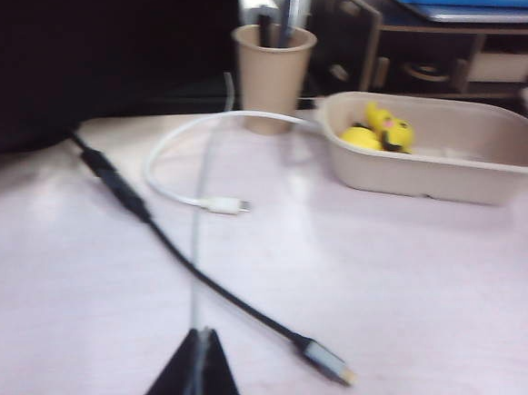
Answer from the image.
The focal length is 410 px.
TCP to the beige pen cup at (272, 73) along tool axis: 0.306 m.
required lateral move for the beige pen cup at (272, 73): Right.
